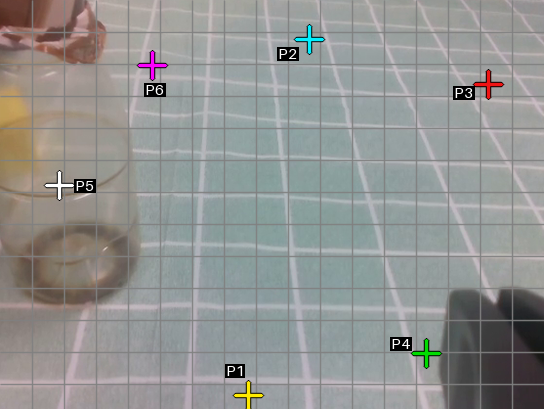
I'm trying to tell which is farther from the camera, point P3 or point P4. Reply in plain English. Point P3, I'd say.
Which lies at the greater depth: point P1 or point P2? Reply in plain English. Point P2 is further away.
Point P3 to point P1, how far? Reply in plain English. They're about 422 mm apart.
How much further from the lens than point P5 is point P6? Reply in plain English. My estimate is 270 mm.
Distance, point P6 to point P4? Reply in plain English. Around 356 mm.
